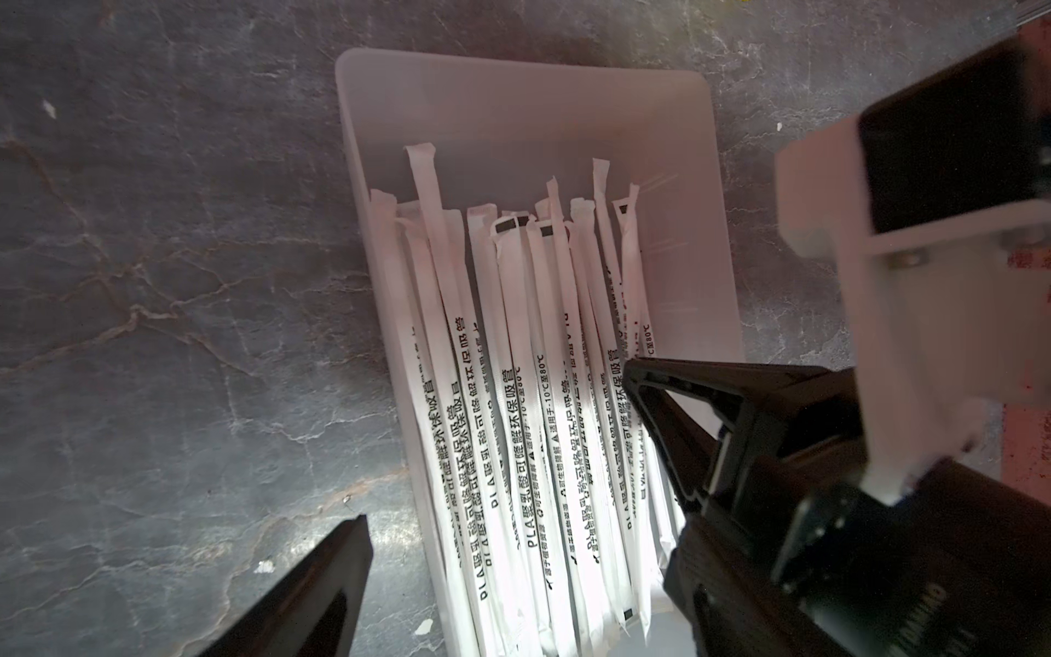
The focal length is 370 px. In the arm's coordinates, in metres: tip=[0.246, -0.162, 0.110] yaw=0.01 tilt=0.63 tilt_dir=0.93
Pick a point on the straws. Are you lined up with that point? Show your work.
Straws: pixel (513, 398)
Spot straight below the gripper: (449, 444)
Error right in the picture ~ 0.036 m
Error up in the picture ~ 0.017 m
Picture right, in the arm's axes = (cos(yaw), sin(yaw)) = (cos(0.01), sin(0.01)) = (1.000, 0.010)
Picture up, in the arm's axes = (-sin(yaw), cos(yaw)) = (-0.010, 1.000)
Move = error right * picture right + error up * picture up = 0.036 * (1.000, 0.010) + 0.017 * (-0.010, 1.000) = (0.036, 0.017) m
Goal = tip + move = (0.246, -0.162) + (0.036, 0.017) = (0.282, -0.145) m
Length of the move = sqrt(0.036**2 + 0.017**2) = 0.040 m
Lined up (within 0.02 m)? 0.040 >= 0.02, so no
